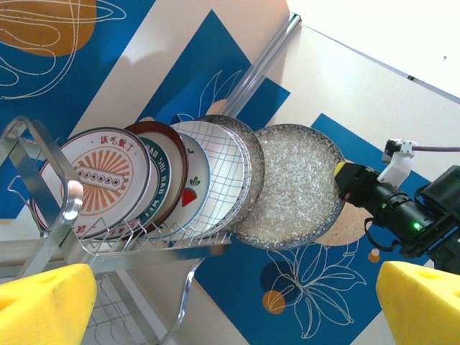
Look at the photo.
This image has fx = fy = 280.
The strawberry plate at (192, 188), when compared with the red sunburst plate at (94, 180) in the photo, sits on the right.
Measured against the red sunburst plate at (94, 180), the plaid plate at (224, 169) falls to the right in the image.
